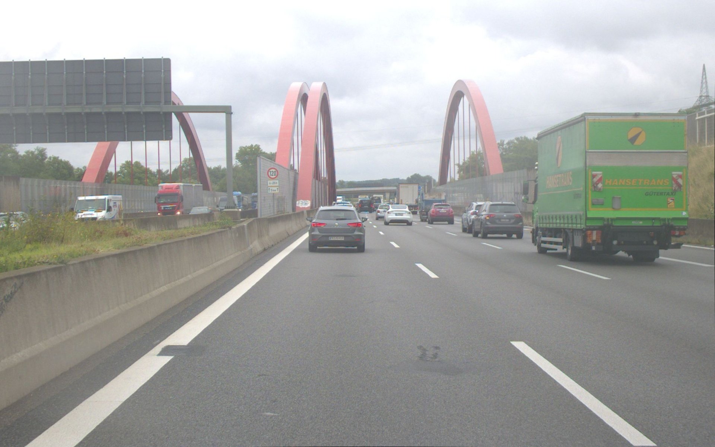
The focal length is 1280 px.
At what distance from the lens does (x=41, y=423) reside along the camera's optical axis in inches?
343

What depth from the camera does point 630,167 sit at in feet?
100

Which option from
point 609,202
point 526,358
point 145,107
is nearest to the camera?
point 526,358

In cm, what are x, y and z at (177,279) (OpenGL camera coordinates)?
(-257, -88, -1850)

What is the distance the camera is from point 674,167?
30.5m

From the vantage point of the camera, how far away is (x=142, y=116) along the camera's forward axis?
7735 centimetres

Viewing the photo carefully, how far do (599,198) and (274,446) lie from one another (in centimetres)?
2386

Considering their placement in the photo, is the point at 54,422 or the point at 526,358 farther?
the point at 526,358

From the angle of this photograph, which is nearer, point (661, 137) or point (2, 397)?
point (2, 397)

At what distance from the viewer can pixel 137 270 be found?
15.4 m

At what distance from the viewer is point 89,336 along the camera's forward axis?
476 inches

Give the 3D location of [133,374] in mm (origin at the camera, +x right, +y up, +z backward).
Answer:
(-1942, -1354, -11184)

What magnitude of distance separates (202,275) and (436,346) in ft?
28.0

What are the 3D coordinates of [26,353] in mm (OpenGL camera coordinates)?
(-2550, -1039, -9901)

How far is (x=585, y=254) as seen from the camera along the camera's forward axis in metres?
33.6

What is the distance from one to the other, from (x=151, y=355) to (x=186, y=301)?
233 inches

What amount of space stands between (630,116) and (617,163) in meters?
1.19

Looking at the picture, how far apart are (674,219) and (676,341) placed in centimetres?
1709

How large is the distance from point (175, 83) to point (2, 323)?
226 feet

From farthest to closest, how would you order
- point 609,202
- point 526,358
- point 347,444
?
point 609,202, point 526,358, point 347,444

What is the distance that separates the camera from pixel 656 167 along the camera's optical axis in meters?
30.5

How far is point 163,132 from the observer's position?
77395 mm
